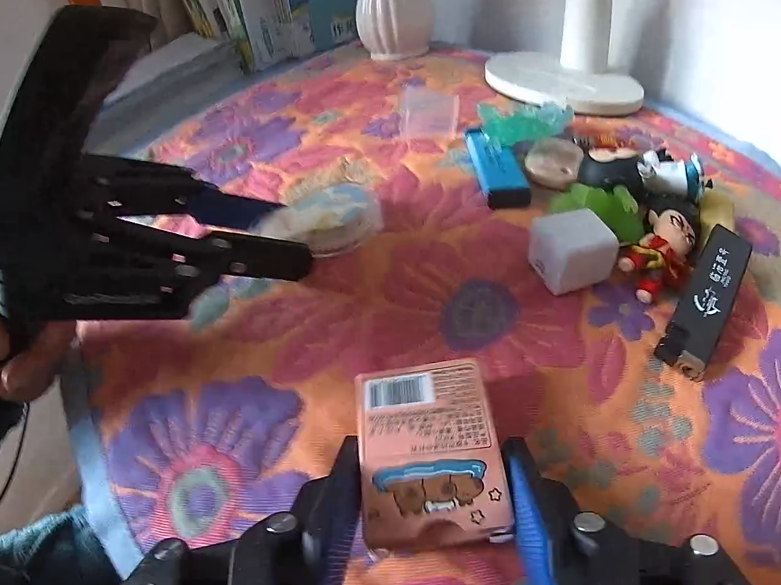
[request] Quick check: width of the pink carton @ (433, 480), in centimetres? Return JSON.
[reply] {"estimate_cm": 3.9}
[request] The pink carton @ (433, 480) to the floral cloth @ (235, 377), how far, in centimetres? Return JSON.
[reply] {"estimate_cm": 9.5}
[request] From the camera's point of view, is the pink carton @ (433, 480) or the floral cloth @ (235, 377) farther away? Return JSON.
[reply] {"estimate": "floral cloth"}
